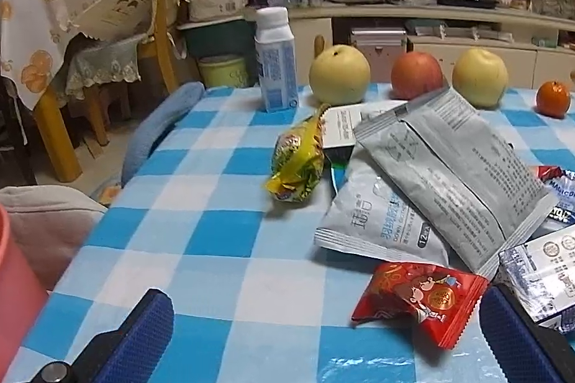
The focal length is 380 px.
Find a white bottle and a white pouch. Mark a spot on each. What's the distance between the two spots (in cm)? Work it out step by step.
White bottle: at (276, 67), depth ≈ 47.0 cm
White pouch: at (372, 223), depth ≈ 26.2 cm
Difference across the image ≈ 20.0 cm
Depth difference = 47.0 - 26.2 = 20.8 cm
Total distance = √(difference across the image² + depth difference²) = √(20.0² + 20.8²) = 28.9 cm
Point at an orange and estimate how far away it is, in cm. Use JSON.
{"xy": [553, 99], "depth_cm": 45.1}
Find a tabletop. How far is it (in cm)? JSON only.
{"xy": [269, 375], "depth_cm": 19.5}
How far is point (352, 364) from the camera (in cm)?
19.9
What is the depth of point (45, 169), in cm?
132.3
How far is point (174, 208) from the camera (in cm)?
33.1
